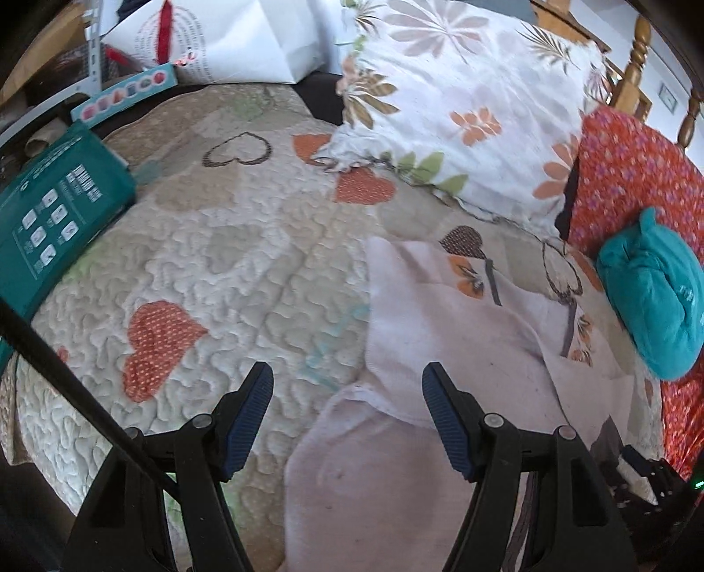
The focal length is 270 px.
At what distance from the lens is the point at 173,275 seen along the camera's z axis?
0.219m

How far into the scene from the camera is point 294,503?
0.141 m

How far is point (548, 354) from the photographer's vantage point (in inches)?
8.82

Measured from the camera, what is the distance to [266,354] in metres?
0.204

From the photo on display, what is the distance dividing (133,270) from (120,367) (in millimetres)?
99

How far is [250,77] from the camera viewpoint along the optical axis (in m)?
0.382

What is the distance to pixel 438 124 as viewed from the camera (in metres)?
0.309

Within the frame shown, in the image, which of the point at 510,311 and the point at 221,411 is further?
the point at 510,311

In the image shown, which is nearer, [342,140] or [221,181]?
[221,181]

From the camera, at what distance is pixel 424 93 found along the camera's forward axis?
0.302 m

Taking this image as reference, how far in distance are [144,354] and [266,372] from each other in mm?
154

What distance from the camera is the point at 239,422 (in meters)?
0.073

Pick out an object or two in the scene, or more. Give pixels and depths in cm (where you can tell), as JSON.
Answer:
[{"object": "pale pink garment", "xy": [445, 334]}, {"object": "white floral pillow", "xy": [475, 105], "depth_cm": 28.7}, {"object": "quilt", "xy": [229, 273], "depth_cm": 23.3}, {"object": "white bag", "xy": [237, 39]}, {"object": "green package", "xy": [53, 216]}]

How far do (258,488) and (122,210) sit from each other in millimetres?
335

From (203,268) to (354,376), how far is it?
171 millimetres

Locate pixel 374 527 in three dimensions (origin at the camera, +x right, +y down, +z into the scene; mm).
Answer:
(19, 164, 138)

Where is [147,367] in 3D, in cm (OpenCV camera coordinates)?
(-16.1, 5.8, 16.8)

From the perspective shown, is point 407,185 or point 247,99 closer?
point 407,185
